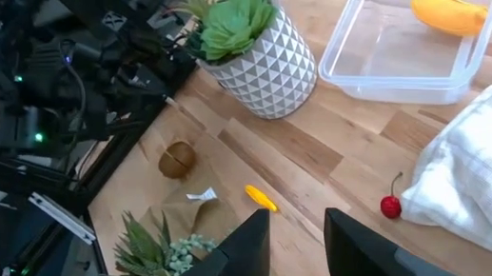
Using the camera on the wrist, should the hand be nudged up or down to point right at the yellow toy banana located at x=457, y=16? -> up
Where's the cloth located at x=488, y=191 relative to the claw, left or right? -> right
How far is the red cherry located at x=389, y=205 from my fingertips? In mm, please. -> 228 mm
what sideways move puts the gripper in line with the yellow toy banana located at x=457, y=16? In mm, please. -> 193 mm to the right
